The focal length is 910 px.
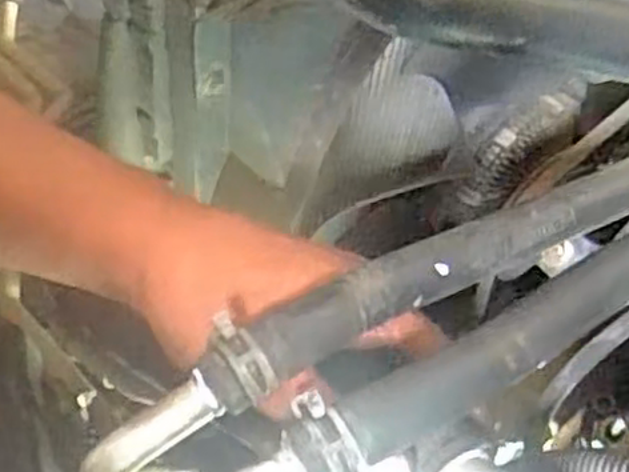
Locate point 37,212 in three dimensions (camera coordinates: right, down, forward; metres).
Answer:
(-0.106, -0.009, 0.354)

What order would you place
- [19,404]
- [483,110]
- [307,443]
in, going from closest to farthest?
[307,443] → [19,404] → [483,110]

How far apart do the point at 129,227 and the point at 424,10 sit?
0.21 meters

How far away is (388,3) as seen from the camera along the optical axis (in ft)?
1.60

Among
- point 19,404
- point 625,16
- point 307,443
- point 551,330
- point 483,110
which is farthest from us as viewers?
point 483,110

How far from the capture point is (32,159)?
1.173 feet

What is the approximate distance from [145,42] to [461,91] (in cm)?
22.0

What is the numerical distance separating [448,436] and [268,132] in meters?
0.26

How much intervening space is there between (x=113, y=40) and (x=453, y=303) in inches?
11.05

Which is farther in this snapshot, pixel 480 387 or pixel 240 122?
pixel 240 122

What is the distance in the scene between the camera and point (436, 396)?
33.6 centimetres

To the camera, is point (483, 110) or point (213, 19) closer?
point (213, 19)

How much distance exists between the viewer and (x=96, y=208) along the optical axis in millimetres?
363

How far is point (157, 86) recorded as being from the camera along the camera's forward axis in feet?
1.87

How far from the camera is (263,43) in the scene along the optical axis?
0.52 m

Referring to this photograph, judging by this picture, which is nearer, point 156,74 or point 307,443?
point 307,443

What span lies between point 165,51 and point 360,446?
30.7 centimetres

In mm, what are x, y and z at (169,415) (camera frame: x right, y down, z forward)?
(-51, 64, 328)

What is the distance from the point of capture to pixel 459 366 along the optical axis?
33.9 centimetres

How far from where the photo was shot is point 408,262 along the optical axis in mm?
361

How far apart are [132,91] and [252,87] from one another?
8.8 cm

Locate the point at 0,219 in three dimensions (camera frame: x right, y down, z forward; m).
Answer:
(-0.119, -0.006, 0.352)

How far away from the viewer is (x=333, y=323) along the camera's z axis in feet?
1.13
